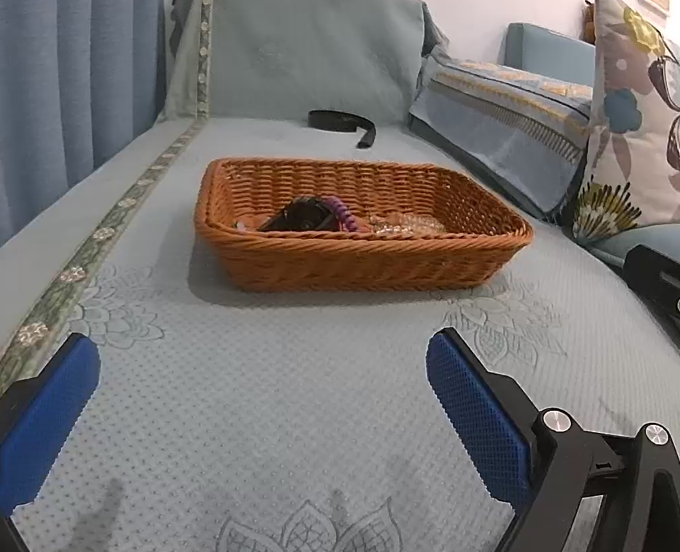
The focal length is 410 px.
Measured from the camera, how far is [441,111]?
1.034 metres

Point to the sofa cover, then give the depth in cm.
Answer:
(265, 414), 22.7 cm

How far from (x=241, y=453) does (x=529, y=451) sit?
0.167 metres

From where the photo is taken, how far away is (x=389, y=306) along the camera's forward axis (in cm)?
33.7

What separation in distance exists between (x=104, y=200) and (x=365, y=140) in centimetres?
59.0

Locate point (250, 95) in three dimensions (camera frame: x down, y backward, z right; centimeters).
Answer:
(-52.5, -109.7, -25.0)

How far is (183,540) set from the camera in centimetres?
15.1

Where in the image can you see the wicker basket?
(362, 223)

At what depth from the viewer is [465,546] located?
16.7cm

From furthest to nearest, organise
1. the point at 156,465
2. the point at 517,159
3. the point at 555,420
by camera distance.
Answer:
the point at 517,159
the point at 156,465
the point at 555,420

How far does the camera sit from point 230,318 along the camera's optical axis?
297 millimetres

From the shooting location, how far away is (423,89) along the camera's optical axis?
1.156 metres

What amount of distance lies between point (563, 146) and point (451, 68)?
1.962 ft

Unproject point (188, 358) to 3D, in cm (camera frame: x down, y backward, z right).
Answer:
(5.6, -25.4, -9.7)

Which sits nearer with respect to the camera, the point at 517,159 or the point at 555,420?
the point at 555,420

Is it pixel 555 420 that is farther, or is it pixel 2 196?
pixel 2 196

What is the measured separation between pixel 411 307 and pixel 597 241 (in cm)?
38.4

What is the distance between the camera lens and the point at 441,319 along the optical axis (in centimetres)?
32.7

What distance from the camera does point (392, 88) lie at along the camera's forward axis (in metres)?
1.164
